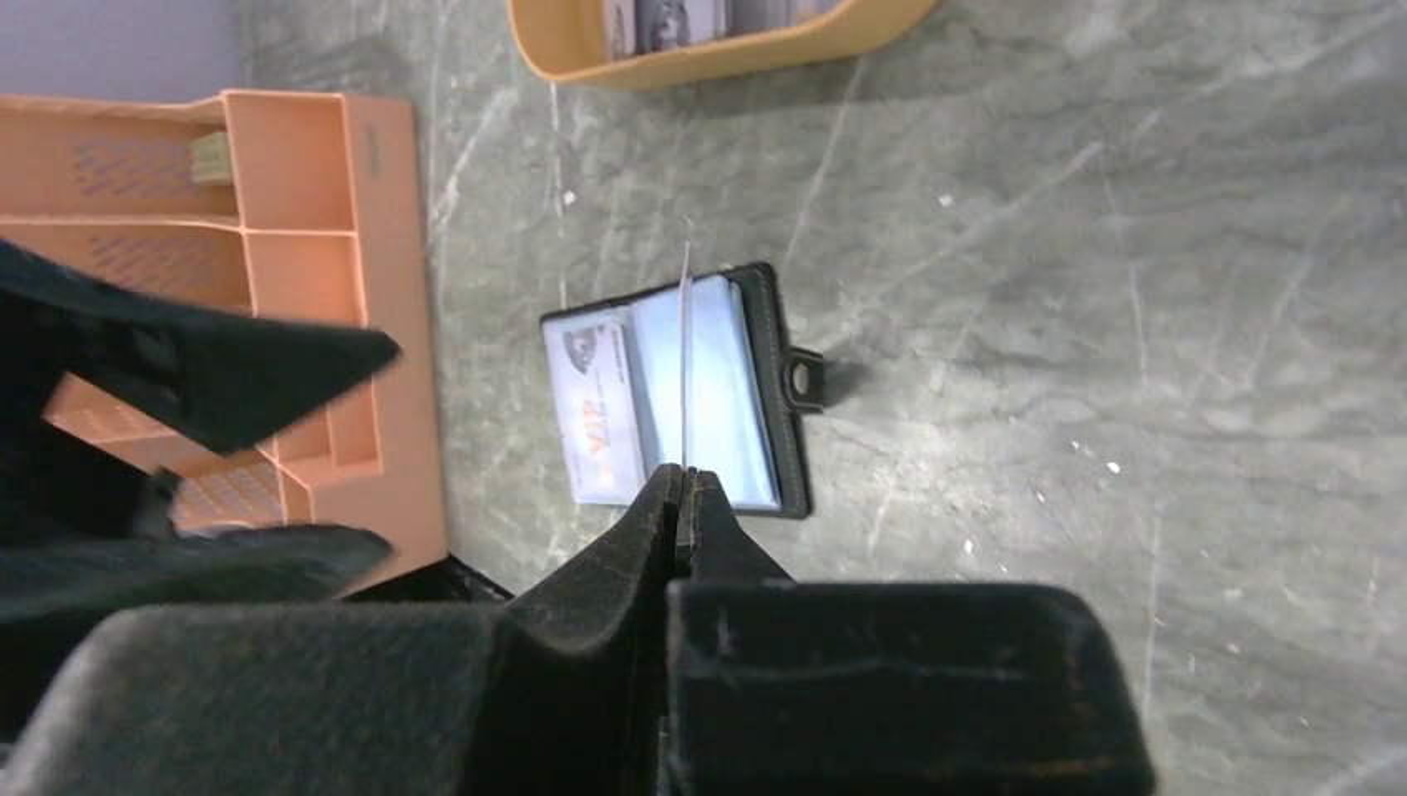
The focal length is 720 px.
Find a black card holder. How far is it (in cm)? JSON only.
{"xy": [788, 365], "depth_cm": 28.1}
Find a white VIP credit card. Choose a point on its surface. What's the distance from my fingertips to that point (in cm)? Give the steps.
Where the fingertips would meet: at (688, 485), depth ~ 14.9 cm
White VIP credit card: at (583, 339), depth ~ 35.4 cm
Ahead = object depth - fingertip depth = 35.4 - 14.9 = 20.5 cm
Right of the fingertips ~ -6.0 cm
Down from the fingertips ~ -4.6 cm
Straight-line distance = sqrt(ahead**2 + right**2 + down**2) = sqrt(20.5**2 + (-6.0)**2 + (-4.6)**2) = 21.8 cm
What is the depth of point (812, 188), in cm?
26.3
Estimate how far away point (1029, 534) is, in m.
0.23
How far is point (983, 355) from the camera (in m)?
0.23
